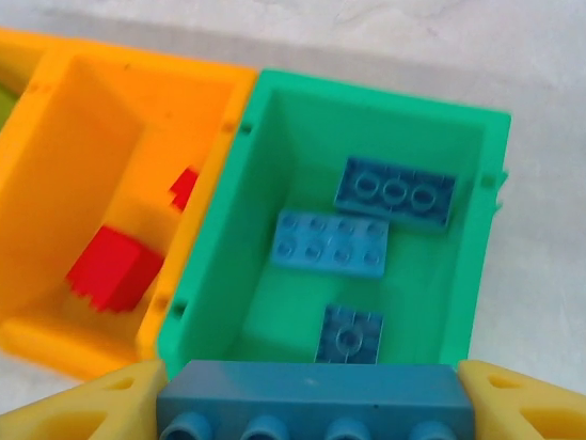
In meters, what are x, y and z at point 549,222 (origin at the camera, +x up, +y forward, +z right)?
(-0.001, 0.238, 0.149)

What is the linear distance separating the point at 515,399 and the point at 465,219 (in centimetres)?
11.6

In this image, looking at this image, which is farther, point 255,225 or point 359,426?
point 255,225

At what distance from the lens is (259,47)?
0.316 m

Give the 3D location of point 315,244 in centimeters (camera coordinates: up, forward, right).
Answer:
(-1.4, 23.6, 1.3)

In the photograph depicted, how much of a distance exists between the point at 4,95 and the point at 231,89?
176 mm

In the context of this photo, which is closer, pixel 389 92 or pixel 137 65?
pixel 389 92

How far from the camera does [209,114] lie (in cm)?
25.3

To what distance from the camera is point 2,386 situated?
27.0cm

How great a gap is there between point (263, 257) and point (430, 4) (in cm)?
21.9

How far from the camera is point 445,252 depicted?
21.0cm

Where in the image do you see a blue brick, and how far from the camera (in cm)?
[290, 397], 7.1 cm

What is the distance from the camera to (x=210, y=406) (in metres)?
0.071

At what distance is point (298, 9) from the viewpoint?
0.321m

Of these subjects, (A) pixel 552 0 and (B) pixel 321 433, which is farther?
(A) pixel 552 0

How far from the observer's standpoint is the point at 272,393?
0.072m

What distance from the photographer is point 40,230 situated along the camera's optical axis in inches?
9.64

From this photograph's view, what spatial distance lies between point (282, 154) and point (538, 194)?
0.153 m
